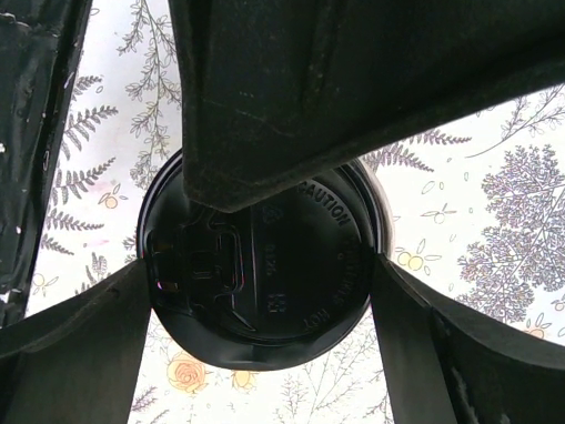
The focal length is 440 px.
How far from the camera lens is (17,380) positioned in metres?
0.066

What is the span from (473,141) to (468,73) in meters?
0.218

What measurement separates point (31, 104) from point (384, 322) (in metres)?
0.243

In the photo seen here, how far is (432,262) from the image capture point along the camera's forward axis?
10.91 inches

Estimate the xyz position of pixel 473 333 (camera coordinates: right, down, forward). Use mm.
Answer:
(37, 24, 85)

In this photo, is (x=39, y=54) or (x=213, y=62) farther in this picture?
(x=39, y=54)

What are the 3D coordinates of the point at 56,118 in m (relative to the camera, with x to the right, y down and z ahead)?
(-0.138, -0.057, 0.260)

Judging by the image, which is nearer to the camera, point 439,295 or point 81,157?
point 439,295

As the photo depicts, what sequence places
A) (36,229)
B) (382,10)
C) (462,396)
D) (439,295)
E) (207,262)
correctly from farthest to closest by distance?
1. (36,229)
2. (207,262)
3. (439,295)
4. (462,396)
5. (382,10)

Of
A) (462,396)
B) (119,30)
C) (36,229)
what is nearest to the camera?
(462,396)

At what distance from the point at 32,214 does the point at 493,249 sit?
0.958 feet

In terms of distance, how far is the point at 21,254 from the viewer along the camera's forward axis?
10.89 inches

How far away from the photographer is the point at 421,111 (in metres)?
0.066

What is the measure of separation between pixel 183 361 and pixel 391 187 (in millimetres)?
177

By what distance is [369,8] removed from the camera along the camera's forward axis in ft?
0.202

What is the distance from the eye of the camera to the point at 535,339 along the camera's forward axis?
84 millimetres

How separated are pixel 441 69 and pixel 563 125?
0.245 m

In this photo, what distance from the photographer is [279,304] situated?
0.141 m

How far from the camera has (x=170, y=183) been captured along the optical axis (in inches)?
5.21

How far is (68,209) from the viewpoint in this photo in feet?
0.878

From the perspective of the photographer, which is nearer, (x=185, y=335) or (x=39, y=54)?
(x=185, y=335)

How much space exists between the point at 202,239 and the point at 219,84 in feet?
0.225

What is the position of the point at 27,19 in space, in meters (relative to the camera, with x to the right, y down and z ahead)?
(-0.149, -0.113, 0.248)
